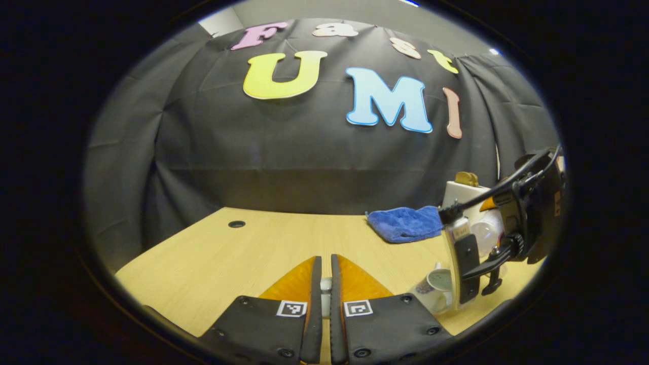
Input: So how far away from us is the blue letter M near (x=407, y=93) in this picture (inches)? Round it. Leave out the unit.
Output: 20
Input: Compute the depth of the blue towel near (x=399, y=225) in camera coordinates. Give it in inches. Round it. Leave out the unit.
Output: 18
